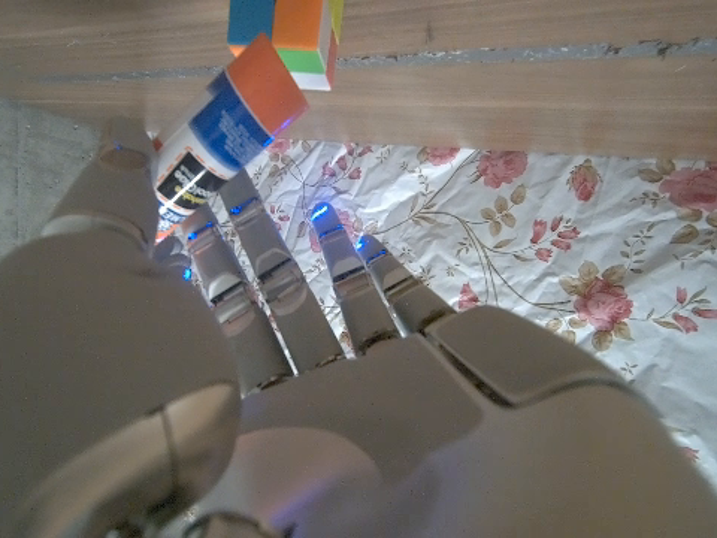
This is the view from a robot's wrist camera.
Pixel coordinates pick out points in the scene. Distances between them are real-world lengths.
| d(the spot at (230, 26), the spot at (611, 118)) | 34.9cm |
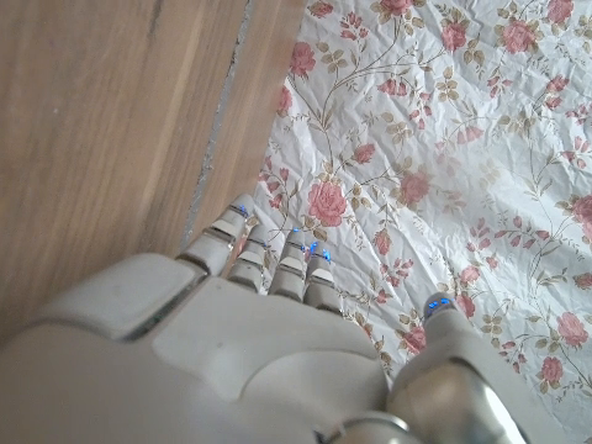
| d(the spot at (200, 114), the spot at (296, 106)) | 34.3cm |
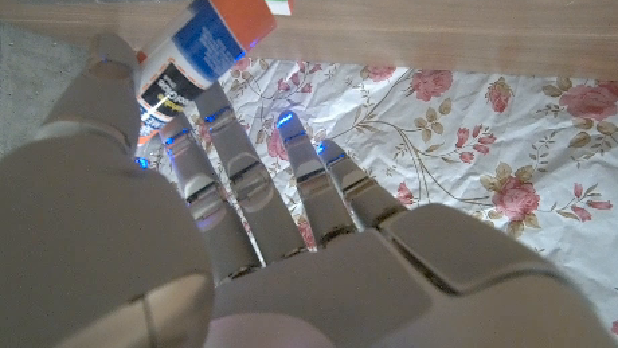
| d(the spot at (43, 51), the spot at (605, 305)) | 109.3cm |
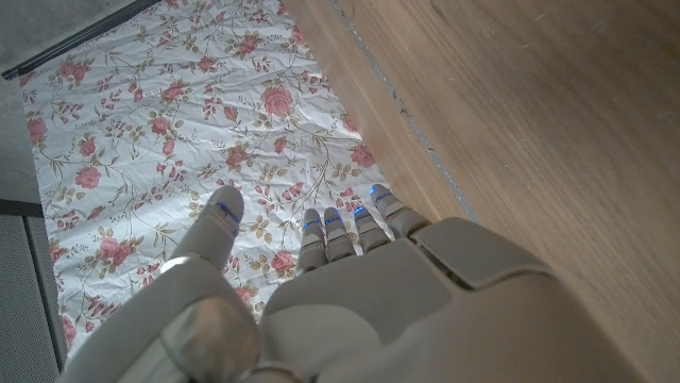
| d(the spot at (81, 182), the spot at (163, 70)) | 35.4cm |
